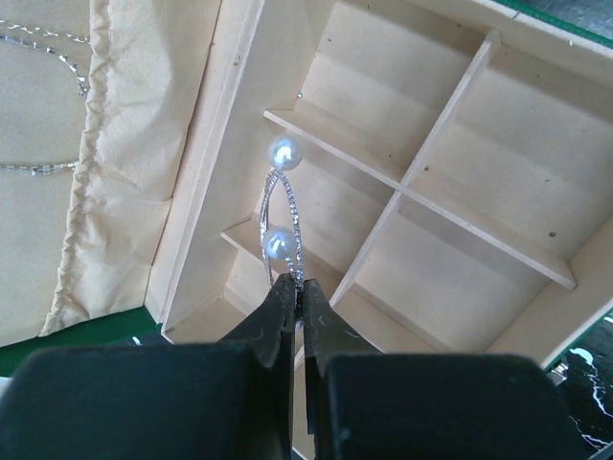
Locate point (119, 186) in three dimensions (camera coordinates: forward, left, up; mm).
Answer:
(171, 87, 22)

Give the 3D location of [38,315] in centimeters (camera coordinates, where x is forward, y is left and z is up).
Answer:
(19.4, 14.1, -4.3)

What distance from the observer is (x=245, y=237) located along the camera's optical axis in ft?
0.757

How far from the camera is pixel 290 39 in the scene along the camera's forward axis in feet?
0.573

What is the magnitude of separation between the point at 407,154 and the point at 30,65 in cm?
16.3

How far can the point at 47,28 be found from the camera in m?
0.128

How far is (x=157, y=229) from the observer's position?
0.211 m

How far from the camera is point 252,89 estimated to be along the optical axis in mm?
172

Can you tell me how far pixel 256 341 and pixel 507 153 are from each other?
0.151 m

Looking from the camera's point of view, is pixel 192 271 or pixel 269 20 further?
pixel 192 271

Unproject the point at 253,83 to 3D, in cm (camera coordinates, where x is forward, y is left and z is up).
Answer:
(17.0, 2.5, 6.8)

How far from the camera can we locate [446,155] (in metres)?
0.183

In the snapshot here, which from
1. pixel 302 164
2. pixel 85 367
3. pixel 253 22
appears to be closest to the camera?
pixel 85 367

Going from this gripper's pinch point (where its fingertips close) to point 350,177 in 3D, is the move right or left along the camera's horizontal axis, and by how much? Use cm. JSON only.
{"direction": "right", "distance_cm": 2.6}

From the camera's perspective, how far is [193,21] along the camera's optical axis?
0.496 feet

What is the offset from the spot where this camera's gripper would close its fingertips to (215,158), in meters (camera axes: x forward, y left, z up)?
(0.029, 0.042, 0.055)

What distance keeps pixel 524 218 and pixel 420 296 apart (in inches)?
2.65

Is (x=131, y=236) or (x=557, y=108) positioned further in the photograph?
(x=131, y=236)

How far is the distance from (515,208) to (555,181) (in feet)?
0.064

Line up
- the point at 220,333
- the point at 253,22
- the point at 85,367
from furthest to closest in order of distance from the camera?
1. the point at 220,333
2. the point at 253,22
3. the point at 85,367

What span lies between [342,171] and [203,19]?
3.95 inches

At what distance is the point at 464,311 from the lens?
20.1 centimetres

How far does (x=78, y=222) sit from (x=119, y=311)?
8.5cm

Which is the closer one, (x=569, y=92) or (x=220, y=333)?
(x=569, y=92)

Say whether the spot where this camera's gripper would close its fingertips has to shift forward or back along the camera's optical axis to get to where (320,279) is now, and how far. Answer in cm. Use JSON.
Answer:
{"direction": "forward", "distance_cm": 7.6}

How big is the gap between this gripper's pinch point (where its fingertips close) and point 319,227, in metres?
0.083

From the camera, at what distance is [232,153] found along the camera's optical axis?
0.615ft
